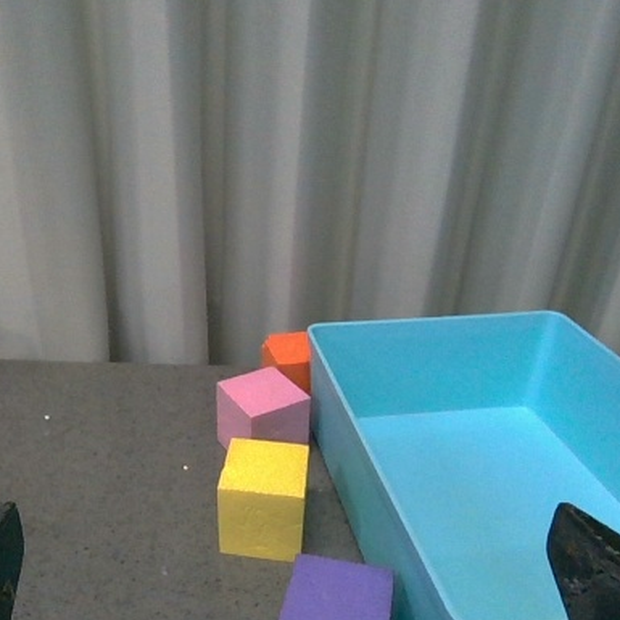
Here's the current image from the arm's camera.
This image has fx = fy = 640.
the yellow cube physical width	0.058 m
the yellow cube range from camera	0.437 m
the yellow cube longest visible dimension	0.082 m
